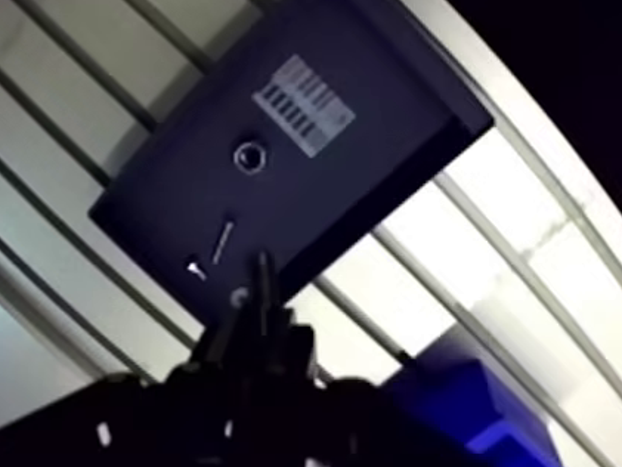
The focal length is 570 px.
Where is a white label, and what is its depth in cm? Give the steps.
Pixel: (299, 99)
Endpoints: (272, 75), (334, 137)
Span in the image = √((334 − 272)² + (137 − 75)²) = 88 px
Actual span ≈ 5.0 cm
Distance = focal length × actual span ÷ span in the image = 570 × 5.0 ÷ 88 = 32.4 cm
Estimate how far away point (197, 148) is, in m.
0.32
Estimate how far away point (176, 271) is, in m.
0.35
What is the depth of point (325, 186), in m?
0.33
